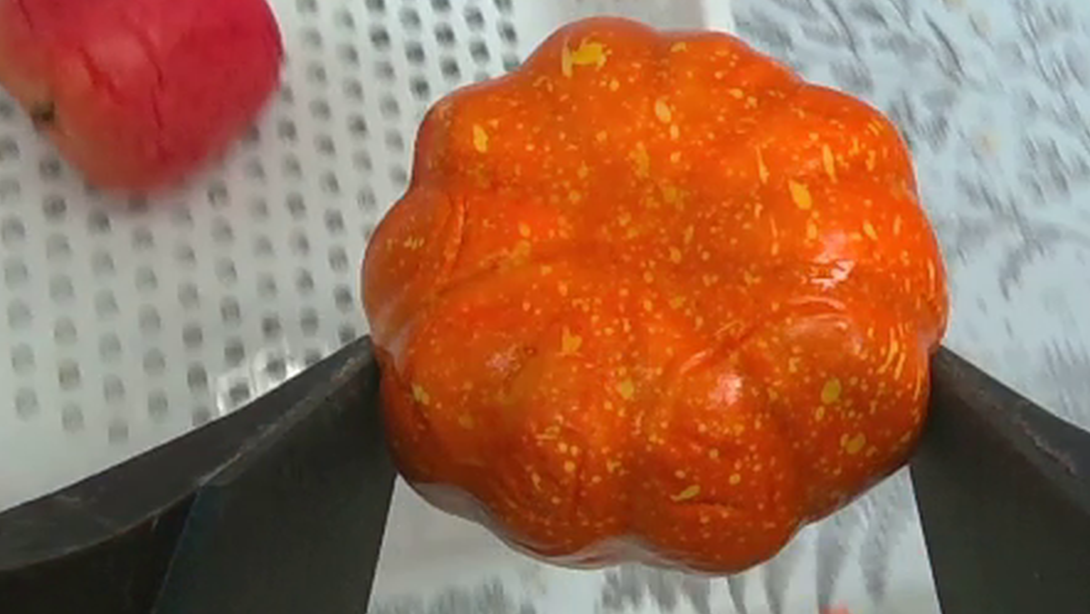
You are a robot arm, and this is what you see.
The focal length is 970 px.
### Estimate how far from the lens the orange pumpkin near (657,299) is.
~11.6 cm

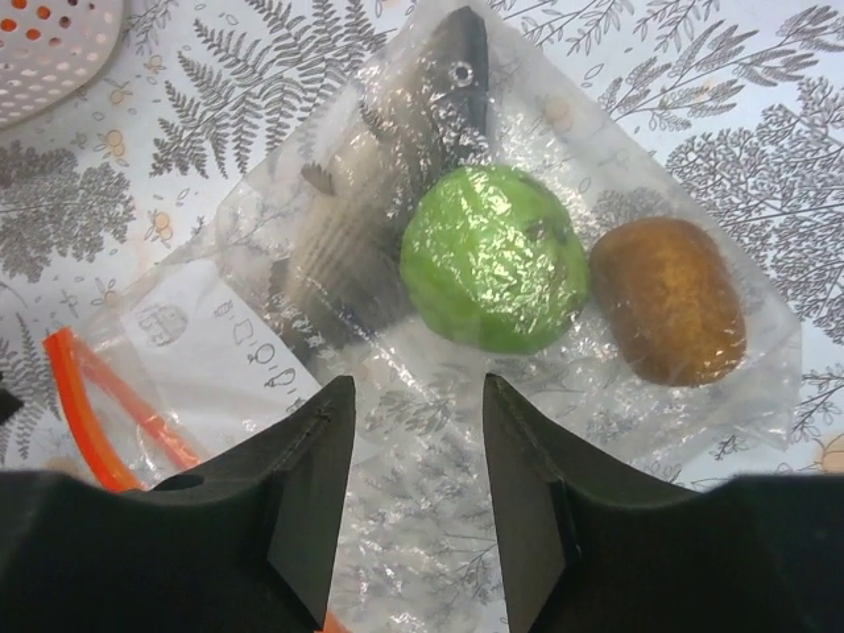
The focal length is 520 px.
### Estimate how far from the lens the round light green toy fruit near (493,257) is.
~18.2 cm

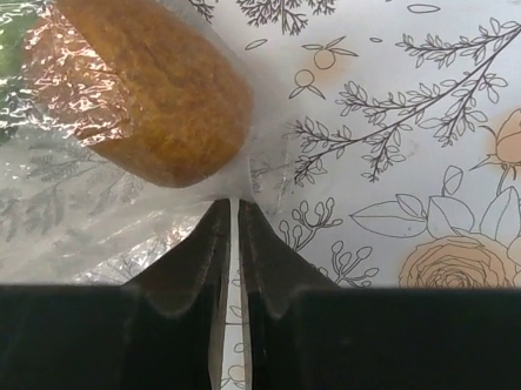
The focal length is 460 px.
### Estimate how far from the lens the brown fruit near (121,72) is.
~11.2 cm

